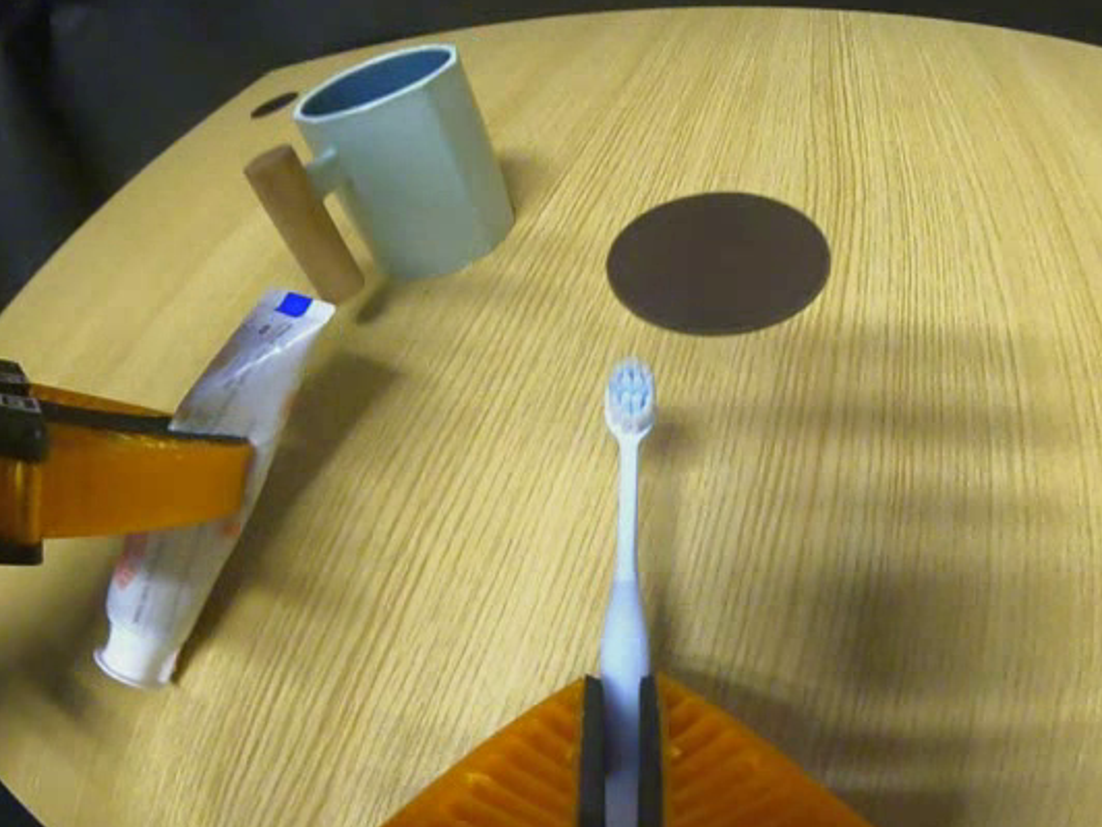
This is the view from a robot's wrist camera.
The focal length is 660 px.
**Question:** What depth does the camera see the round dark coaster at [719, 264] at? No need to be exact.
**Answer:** The camera is 0.27 m from the round dark coaster at [719, 264].

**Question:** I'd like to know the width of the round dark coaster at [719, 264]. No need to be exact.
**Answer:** Looks like 0.10 m.

